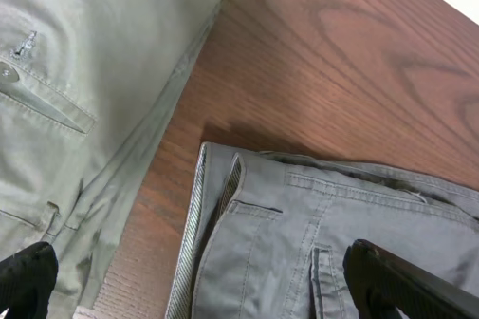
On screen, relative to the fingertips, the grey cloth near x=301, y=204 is higher.
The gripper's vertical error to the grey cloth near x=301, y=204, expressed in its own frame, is 85 mm down.
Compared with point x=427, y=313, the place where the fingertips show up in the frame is higher.
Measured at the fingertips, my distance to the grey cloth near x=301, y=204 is 186 mm.
